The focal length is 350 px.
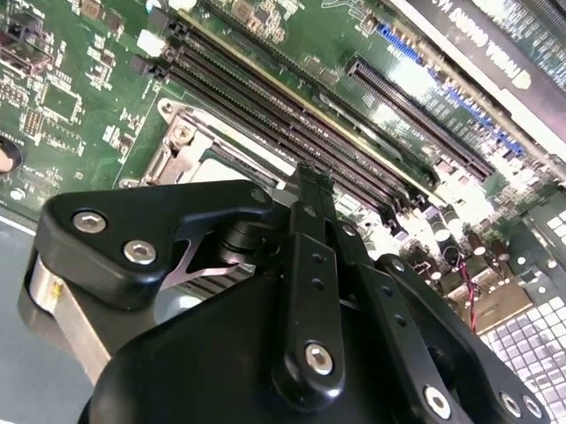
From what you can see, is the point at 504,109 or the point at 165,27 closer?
the point at 504,109

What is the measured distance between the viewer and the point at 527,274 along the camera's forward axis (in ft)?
0.619

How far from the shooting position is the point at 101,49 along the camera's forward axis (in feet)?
0.513

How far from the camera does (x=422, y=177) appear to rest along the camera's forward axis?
16.5 cm

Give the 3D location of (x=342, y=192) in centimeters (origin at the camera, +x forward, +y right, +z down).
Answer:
(19.1, 3.3, -1.0)

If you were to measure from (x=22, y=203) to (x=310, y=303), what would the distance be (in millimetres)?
215

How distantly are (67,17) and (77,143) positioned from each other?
0.203ft

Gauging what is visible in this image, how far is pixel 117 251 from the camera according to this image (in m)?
0.070

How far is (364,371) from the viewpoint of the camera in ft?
0.238

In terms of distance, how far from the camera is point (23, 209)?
21.4 cm

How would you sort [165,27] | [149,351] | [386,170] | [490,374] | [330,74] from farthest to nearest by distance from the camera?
[386,170] > [330,74] > [165,27] > [490,374] > [149,351]

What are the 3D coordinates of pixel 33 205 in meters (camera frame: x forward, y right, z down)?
(0.212, -0.152, -0.003)

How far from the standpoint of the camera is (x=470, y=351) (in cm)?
8.8

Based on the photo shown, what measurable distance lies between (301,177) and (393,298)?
68 mm

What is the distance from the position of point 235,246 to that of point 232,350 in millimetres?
46

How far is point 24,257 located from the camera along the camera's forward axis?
20.3 cm

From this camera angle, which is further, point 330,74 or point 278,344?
point 330,74

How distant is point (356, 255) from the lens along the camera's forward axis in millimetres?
109

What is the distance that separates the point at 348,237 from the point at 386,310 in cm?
3.9

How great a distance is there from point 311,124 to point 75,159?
0.426ft

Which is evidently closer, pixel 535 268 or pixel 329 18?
pixel 329 18

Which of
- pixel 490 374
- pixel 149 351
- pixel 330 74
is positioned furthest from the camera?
pixel 330 74

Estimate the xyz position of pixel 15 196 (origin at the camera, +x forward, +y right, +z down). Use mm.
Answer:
(206, -158, -8)
